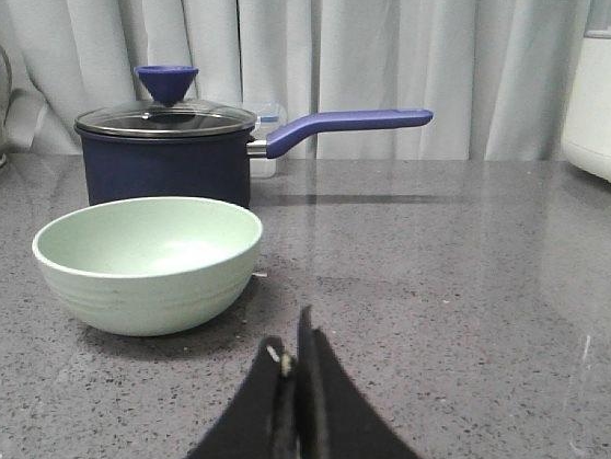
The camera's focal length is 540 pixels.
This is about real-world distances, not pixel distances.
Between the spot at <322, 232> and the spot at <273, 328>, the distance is 16.9 centimeters.
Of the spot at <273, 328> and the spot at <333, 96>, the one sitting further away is the spot at <333, 96>.
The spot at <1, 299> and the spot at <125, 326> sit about 12.8 centimeters from each other.
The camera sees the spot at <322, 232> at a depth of 48.3 centimeters.
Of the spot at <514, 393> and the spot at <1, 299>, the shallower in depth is the spot at <514, 393>.
